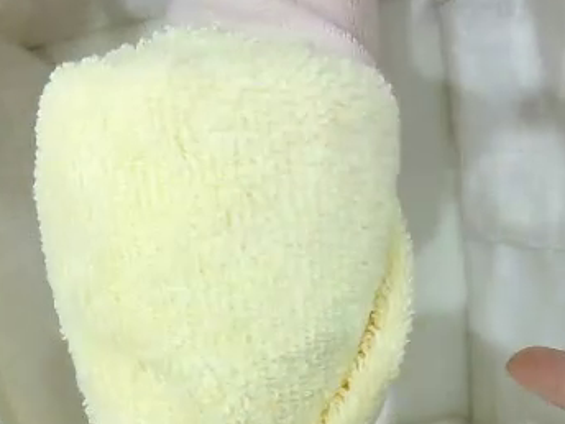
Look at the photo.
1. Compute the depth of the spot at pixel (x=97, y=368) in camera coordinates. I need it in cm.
10.0 centimetres.
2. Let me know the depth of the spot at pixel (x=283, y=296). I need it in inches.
3.7 inches.
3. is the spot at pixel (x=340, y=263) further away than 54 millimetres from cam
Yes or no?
Yes.
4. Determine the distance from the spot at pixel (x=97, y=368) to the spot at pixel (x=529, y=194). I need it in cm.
20.4 centimetres.
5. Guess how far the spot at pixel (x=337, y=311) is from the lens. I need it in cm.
9.7 centimetres.
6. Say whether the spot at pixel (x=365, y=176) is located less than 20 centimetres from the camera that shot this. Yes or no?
Yes.
